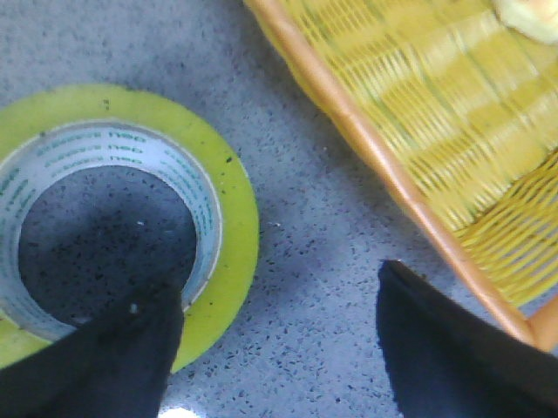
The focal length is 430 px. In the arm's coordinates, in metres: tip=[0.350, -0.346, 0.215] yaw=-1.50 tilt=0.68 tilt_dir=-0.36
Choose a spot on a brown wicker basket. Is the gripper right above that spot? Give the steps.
Brown wicker basket: pixel (442, 96)
Going straight down, the gripper lands at: (234, 309)
Error right in the picture ≈ 0.139 m
Error up in the picture ≈ 0.133 m
Picture right, in the arm's axes = (cos(yaw), sin(yaw)) = (cos(-1.50), sin(-1.50)) = (0.071, -0.997)
Picture up, in the arm's axes = (-sin(yaw), cos(yaw)) = (0.997, 0.071)
Move = error right × picture right + error up × picture up = 0.139 × (0.071, -0.997) + 0.133 × (0.997, 0.071) = (0.142, -0.129) m
New position = tip + move = (0.350, -0.346) + (0.142, -0.129) = (0.492, -0.475) m
Length of the move = √(0.142² + (-0.129)²) = 0.192 m
Lined up (within 0.02 m)? 0.192 ≥ 0.02, so no
